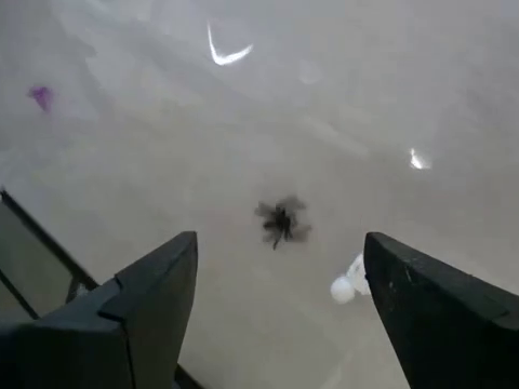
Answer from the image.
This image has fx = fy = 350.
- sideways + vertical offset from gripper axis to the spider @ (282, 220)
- right 3 mm; down 27 mm
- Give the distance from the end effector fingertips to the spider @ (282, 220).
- 88 mm
